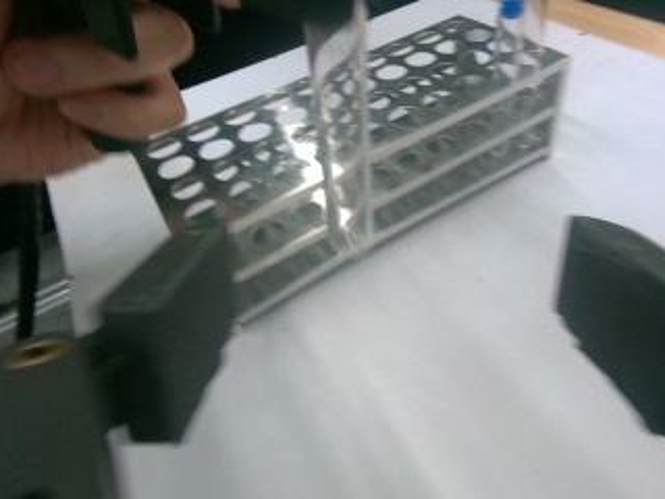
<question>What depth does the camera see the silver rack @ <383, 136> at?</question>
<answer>The silver rack @ <383, 136> sits about 23 cm away.</answer>
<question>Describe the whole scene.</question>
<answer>A shiny metal rack with rows of round holes stands on a white surface, with a clear tube held in front of it and another tube with a blue top at its far end. A person's hand is at the upper left, gripping something dark. Two dark gripper jaws show at the left and right edges of the slightly blurry view.</answer>
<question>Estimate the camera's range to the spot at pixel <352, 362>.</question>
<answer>It's 23 cm away.</answer>
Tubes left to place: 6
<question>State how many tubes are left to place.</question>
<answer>6 tubes</answer>
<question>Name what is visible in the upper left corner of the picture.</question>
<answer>A person's hand</answer>
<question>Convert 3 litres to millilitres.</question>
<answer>3,000 millilitres</answer>
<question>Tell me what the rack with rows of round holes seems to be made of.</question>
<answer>It seems to be made of shiny, silver-coloured metal.</answer>
